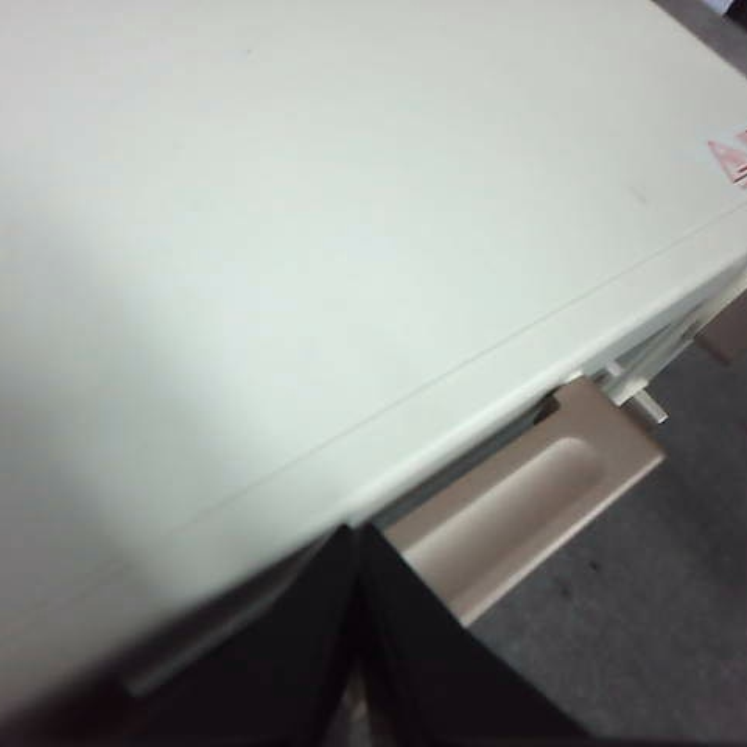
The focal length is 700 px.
The handle at pixel (487,529): nearer than 60 millimetres to the end effector's fingertips? True or false?
true
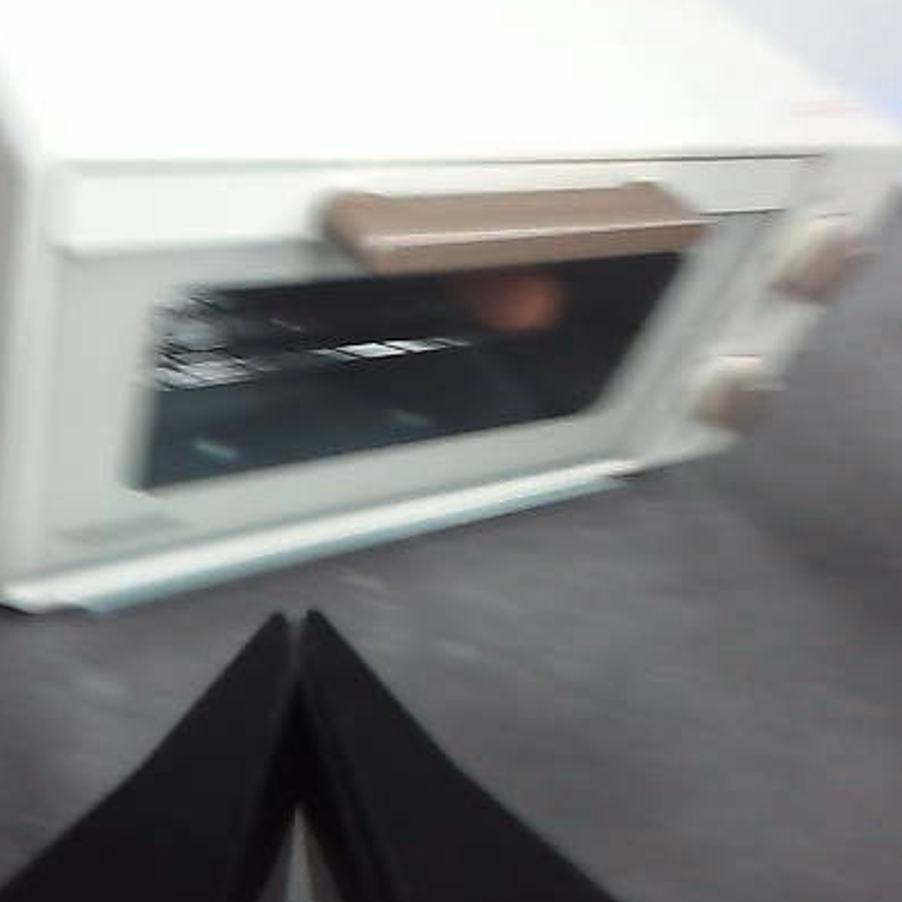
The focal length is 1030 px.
The cream boxy toaster oven: nearer than 100 millimetres to the end effector's fingertips? True or false?
false
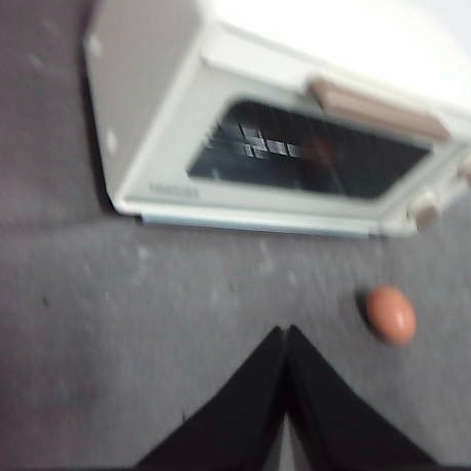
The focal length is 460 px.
The handle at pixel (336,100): nearer than 330 millimetres to the end effector's fingertips? True or false?
true
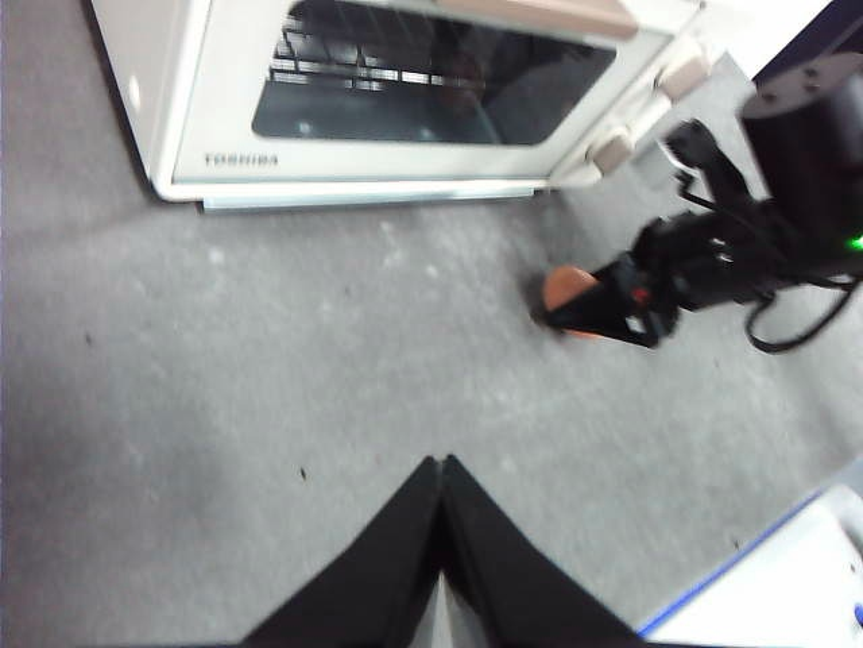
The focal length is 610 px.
The brown egg at pixel (568,282): nearer than 100 millimetres to the end effector's fingertips? True or false?
false
